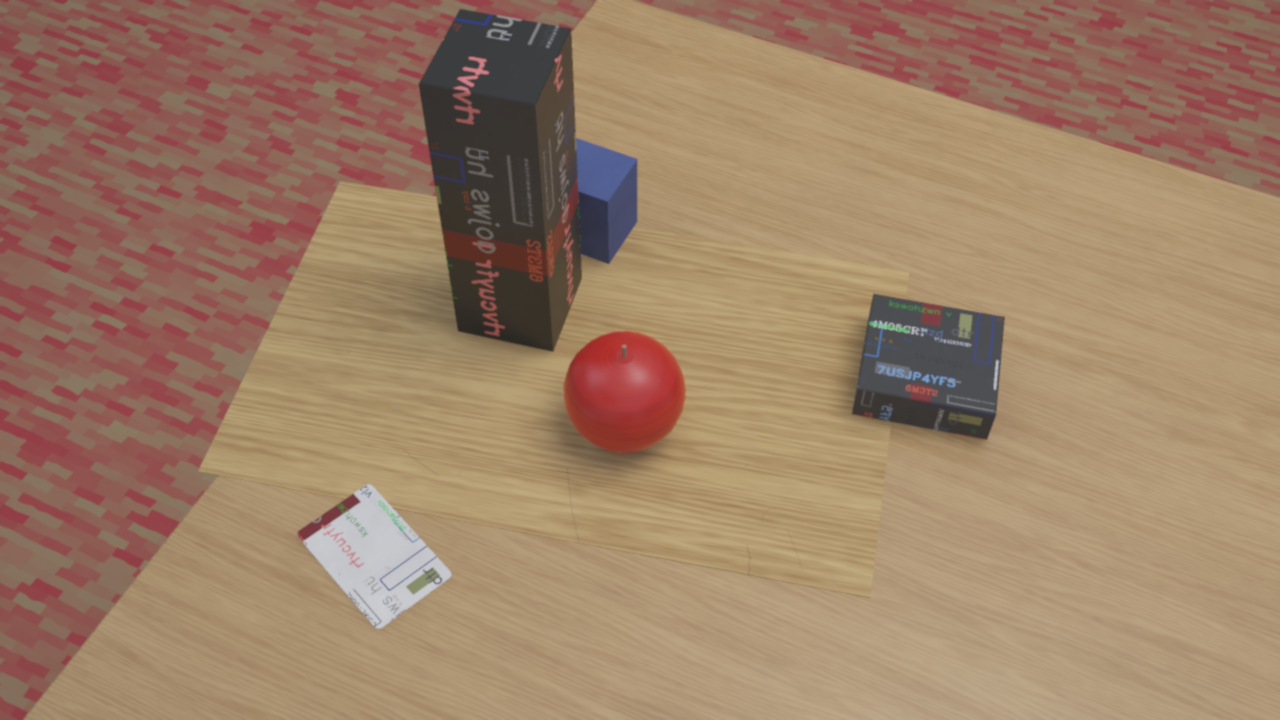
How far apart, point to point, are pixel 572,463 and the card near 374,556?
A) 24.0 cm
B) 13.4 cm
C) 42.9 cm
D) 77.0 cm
B
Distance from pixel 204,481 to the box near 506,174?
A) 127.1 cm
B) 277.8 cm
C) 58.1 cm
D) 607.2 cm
A
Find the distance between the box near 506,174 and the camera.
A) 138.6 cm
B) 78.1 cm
B
